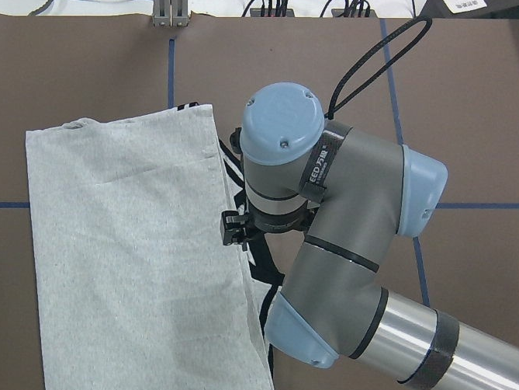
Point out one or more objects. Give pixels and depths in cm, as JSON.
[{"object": "aluminium frame post", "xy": [169, 8], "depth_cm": 99.3}]
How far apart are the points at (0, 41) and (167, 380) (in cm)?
70.6
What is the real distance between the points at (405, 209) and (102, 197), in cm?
52.6
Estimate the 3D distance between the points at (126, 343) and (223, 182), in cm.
30.9
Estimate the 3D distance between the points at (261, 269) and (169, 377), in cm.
22.2
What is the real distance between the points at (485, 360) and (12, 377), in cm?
61.0
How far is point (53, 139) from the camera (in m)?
0.93
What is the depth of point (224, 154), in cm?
92.8
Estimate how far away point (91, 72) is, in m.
0.99
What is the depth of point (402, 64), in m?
1.01
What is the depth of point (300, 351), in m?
0.50
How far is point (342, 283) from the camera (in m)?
0.49
